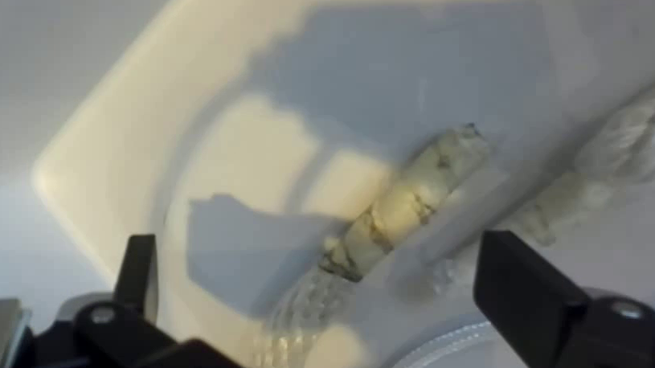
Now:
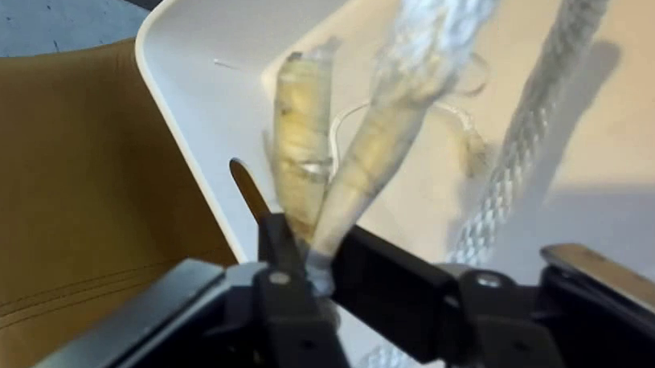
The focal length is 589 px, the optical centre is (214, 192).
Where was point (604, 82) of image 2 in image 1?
out of view
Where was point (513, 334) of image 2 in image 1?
on the gripper
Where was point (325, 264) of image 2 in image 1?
on the gripper
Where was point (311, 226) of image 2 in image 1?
moved
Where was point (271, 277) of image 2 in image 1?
on the gripper
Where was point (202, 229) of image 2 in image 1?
out of view
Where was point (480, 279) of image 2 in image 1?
on the gripper
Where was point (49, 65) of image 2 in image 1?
out of view
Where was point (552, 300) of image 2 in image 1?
on the gripper
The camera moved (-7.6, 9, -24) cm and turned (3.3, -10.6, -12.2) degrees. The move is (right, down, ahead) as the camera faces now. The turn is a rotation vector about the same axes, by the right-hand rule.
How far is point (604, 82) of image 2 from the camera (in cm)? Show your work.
Same point in image 1: out of view, so can't triangulate
Depth by eye ≈ 37.5 cm
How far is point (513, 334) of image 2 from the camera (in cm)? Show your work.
Same point in image 1: it moves with the camera, so can't triangulate
Depth by eye ≈ 9.9 cm
